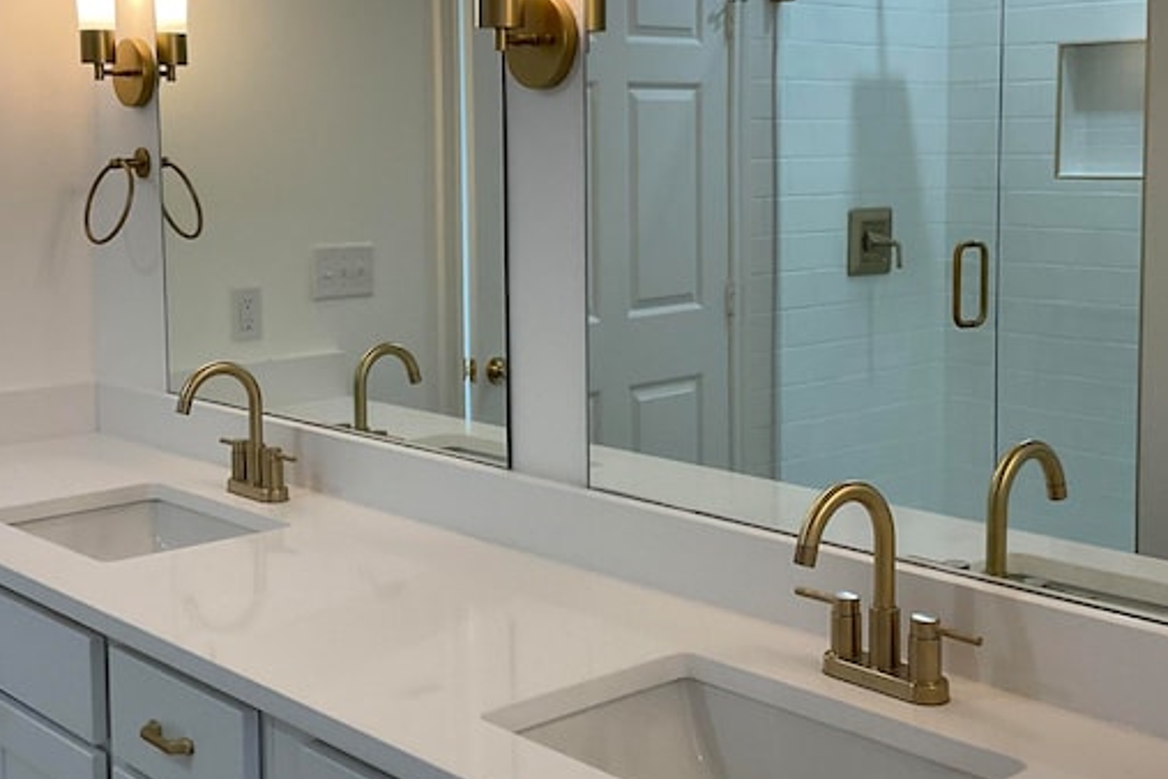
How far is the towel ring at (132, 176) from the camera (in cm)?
307.0
